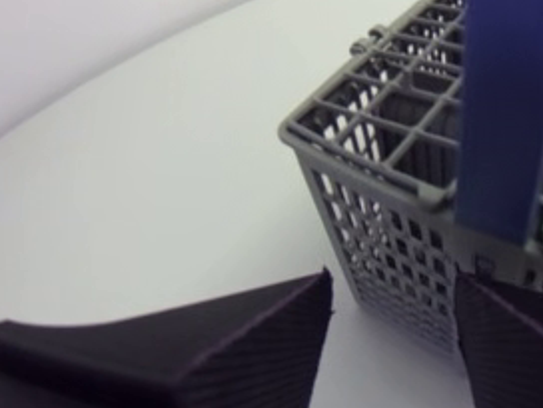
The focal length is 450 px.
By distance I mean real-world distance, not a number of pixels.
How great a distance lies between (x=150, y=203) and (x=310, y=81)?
16.3cm

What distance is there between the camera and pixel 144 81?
0.458m

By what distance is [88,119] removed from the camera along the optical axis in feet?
1.461

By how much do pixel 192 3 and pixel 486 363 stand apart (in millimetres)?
536

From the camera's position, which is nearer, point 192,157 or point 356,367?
point 356,367

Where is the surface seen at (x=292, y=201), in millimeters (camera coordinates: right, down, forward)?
(13, -2, 285)

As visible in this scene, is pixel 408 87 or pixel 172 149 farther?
pixel 172 149

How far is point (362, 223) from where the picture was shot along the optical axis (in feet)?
0.499

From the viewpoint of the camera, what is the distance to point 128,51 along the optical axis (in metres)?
0.525

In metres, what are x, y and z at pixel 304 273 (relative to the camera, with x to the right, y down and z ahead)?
(0.017, 0.038, 0.248)

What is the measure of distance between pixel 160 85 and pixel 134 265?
0.709ft

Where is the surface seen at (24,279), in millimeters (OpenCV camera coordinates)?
(-200, 61, 321)

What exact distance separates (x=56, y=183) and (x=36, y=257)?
0.082 m

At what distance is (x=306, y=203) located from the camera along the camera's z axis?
281mm

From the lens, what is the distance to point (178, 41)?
1.645ft

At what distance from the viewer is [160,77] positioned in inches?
17.83

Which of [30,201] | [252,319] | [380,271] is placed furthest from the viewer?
[30,201]

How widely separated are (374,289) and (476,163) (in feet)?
0.367

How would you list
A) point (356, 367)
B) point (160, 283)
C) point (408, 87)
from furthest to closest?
point (160, 283), point (356, 367), point (408, 87)

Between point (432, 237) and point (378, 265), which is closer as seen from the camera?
point (432, 237)

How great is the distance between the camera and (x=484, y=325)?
0.263 ft

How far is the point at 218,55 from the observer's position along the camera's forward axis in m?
0.444

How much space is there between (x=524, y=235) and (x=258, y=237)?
0.645 feet
